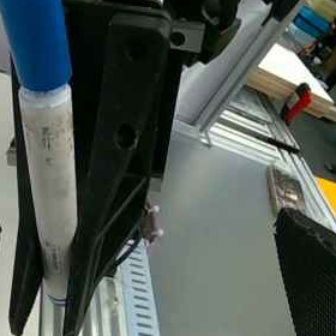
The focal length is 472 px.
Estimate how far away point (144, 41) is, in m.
0.167
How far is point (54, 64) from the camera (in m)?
0.119
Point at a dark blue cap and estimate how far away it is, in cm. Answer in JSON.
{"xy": [32, 22], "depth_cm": 10.9}
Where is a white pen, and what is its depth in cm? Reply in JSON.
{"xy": [48, 171], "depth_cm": 14.5}
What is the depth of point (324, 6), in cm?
429.8
